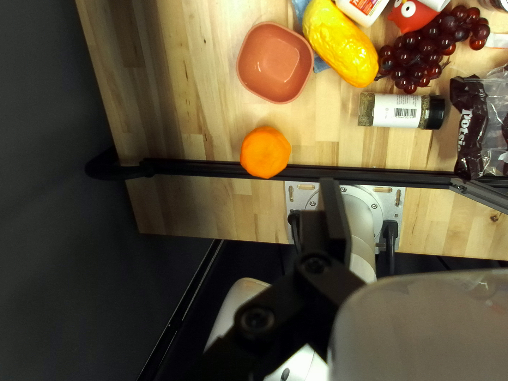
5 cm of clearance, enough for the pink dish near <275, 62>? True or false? False
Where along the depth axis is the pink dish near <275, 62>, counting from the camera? 49.9 cm
